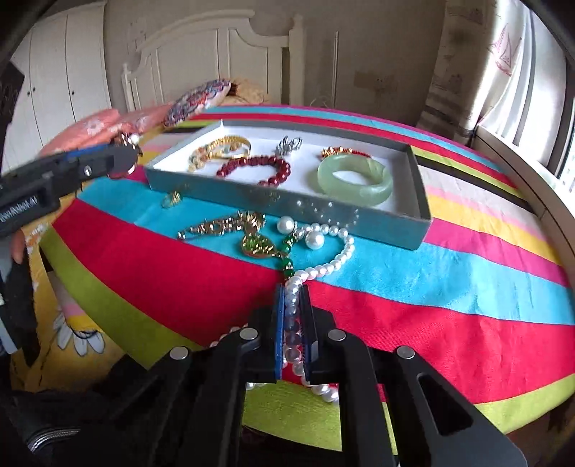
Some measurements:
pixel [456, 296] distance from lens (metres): 0.129
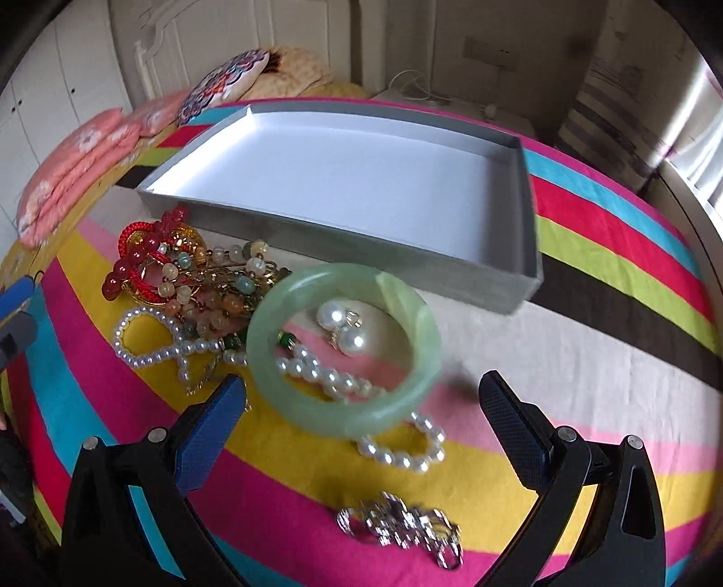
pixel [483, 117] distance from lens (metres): 0.616
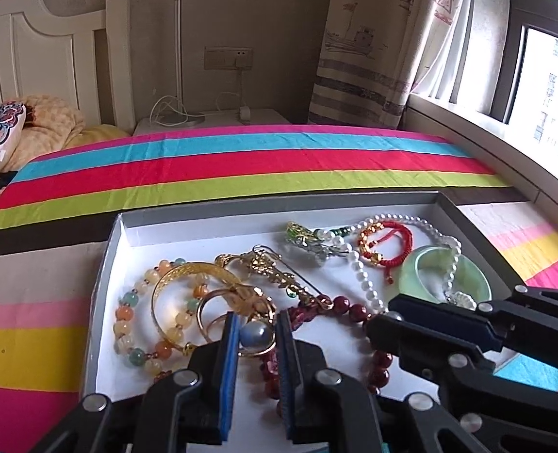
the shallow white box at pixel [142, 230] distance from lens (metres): 0.201
